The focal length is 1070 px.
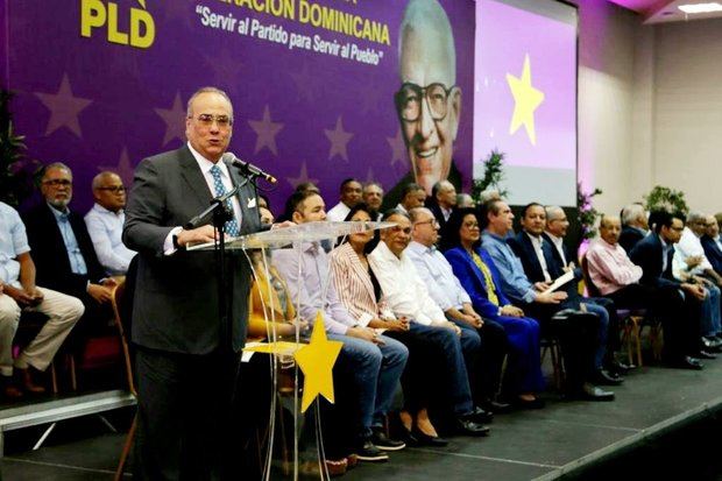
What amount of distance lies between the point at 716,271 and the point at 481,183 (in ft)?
8.18

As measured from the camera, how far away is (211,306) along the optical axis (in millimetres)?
3137

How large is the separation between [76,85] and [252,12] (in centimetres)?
174

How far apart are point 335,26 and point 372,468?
4.54 metres

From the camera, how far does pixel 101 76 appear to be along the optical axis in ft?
21.2

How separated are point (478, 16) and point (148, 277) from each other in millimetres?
7953

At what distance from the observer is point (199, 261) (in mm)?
3121

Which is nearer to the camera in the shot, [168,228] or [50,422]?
[168,228]

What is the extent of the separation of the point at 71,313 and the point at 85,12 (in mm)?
1993

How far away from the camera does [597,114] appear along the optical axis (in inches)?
564

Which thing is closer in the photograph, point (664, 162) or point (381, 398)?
point (381, 398)

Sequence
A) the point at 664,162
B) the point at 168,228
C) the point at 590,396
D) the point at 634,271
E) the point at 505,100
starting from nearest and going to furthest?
1. the point at 168,228
2. the point at 590,396
3. the point at 634,271
4. the point at 505,100
5. the point at 664,162

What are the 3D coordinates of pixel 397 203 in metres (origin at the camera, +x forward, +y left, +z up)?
(9.38, -0.32, 0.33)

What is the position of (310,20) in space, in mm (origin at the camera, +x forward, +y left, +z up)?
(8180, 389, 1689)

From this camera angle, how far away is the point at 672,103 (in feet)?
50.1

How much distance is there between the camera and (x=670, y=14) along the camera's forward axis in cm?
1454

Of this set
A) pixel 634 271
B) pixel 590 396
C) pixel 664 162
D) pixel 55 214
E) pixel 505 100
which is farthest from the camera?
pixel 664 162

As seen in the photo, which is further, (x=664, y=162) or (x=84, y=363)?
(x=664, y=162)

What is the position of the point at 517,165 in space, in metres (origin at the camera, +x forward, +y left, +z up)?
(11.35, -1.67, 0.79)

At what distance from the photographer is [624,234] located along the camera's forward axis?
9.83 metres

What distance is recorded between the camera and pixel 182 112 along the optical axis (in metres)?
7.07

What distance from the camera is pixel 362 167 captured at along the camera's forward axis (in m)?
8.89

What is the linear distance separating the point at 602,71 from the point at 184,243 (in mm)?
12294
